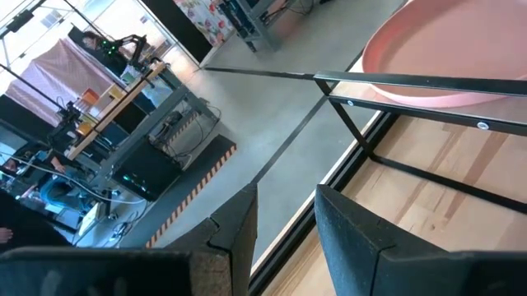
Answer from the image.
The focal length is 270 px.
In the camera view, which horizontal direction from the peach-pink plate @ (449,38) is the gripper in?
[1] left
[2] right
[1] left

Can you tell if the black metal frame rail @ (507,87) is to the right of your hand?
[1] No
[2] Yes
[2] Yes

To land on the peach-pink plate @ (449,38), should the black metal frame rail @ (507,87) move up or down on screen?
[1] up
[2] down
[1] up

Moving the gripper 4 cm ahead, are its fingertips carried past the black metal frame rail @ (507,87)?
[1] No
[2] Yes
[1] No

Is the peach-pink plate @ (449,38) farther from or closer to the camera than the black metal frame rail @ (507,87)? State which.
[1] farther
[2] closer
[1] farther

